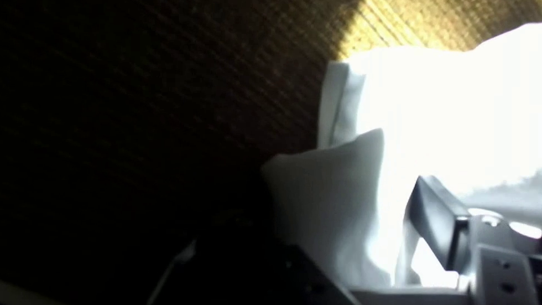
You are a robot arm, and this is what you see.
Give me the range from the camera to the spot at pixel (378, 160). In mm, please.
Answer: 148 millimeters.
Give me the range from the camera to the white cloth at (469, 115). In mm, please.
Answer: 163 millimeters.
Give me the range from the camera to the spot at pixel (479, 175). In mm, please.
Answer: 164 millimeters.
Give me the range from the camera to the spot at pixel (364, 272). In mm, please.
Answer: 152 millimeters.
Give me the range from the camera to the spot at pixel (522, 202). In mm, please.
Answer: 161 millimeters.
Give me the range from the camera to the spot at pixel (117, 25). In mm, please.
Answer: 113 millimeters.
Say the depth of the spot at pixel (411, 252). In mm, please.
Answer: 160 millimeters.
